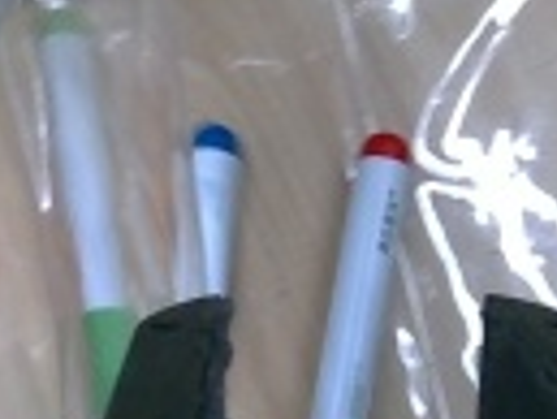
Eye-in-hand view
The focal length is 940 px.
**how far is the point at (x=170, y=330) from the point at (x=28, y=218) in real life
Use centimetres. Just the number.**
18.6

**Camera-to-point at (x=28, y=218) range (centimetres)? Just the number.**
27.0

**Estimate the camera's range to the point at (x=490, y=136). Use centimetres. Just the number.**
28.5

**Tell me the distance from the viewpoint to the point at (x=53, y=62). Use centimetres. Just the number.**
28.4

